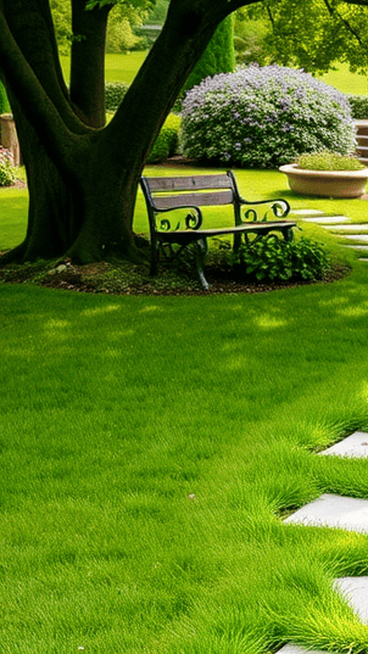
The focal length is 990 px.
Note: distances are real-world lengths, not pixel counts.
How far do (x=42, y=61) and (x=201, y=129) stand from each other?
1096 centimetres

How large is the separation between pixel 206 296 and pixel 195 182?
200 centimetres

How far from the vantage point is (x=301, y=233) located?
11878mm

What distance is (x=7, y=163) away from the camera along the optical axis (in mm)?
18832

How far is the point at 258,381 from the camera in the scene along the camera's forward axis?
613 cm

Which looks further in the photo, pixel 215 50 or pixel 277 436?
pixel 215 50

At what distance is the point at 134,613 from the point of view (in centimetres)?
323

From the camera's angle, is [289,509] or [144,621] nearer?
[144,621]

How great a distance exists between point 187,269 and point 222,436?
15.8ft

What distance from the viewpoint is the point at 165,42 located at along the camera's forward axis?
918cm

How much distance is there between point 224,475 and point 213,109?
53.9 ft

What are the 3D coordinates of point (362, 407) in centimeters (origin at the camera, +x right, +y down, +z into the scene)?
(97, 43, 534)

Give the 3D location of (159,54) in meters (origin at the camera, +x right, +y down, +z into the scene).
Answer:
(-0.22, -2.41, 9.21)

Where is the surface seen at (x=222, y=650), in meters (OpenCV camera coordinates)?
(0.11, 0.96, 2.87)

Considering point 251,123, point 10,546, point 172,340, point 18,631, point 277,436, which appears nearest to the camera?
point 18,631

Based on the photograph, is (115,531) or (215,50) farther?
(215,50)

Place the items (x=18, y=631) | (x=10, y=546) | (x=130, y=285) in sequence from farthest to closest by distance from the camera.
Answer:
1. (x=130, y=285)
2. (x=10, y=546)
3. (x=18, y=631)

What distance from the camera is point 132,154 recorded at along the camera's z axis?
9.53 metres

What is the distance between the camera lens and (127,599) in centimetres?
331

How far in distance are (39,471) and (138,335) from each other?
2.86 m

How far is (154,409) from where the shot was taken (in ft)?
18.4

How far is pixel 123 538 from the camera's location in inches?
151

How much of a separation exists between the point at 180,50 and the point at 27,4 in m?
1.51
